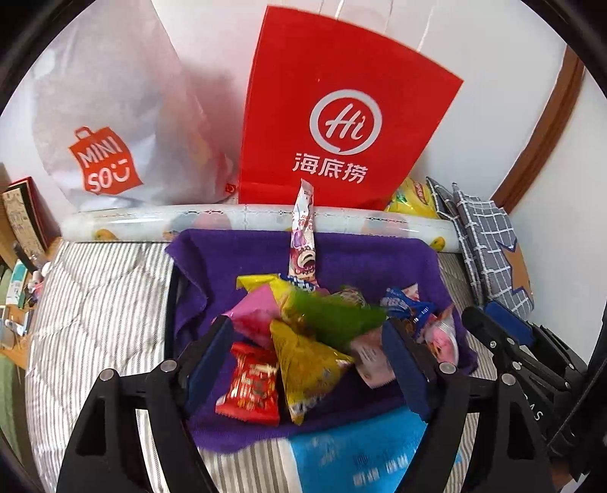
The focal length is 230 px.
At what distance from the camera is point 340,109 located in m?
0.216

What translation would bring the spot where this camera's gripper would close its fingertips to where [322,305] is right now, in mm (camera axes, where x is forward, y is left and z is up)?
(50, -11, -2)

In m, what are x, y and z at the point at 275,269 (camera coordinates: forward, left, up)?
(0.269, 0.038, -0.013)

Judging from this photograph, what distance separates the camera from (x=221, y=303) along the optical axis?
22.8 centimetres

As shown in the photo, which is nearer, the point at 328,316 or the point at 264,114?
the point at 328,316

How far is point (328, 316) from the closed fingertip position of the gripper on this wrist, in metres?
0.052

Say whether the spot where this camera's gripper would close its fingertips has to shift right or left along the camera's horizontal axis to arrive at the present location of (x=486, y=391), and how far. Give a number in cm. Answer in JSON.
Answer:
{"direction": "right", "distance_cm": 6.6}

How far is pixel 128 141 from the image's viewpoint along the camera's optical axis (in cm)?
15.9

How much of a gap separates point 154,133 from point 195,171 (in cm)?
8.0

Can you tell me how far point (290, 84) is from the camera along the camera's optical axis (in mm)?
187

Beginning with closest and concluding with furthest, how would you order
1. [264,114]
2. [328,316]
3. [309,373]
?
1. [309,373]
2. [328,316]
3. [264,114]

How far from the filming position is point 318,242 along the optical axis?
28.3 centimetres

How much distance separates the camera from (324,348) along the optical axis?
0.497 feet

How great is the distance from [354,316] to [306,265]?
9.4 centimetres

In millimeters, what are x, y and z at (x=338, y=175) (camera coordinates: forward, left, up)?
(291, -39, 108)

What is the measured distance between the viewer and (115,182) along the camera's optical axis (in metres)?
0.190

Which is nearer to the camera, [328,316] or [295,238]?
[328,316]

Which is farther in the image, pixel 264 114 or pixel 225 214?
pixel 225 214

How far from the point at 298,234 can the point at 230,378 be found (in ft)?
0.534

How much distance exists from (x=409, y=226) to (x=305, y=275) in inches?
7.19

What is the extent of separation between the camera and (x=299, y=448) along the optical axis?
124mm

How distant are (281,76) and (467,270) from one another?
411mm

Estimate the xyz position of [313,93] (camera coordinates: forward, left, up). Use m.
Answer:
(0.199, -0.005, 0.171)

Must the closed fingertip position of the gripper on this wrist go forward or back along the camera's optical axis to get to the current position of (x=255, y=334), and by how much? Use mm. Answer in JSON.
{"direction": "forward", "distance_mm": 51}

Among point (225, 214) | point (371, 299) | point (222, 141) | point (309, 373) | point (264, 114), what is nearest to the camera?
point (309, 373)

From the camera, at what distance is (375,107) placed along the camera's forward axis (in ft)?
0.698

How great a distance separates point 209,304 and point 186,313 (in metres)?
0.032
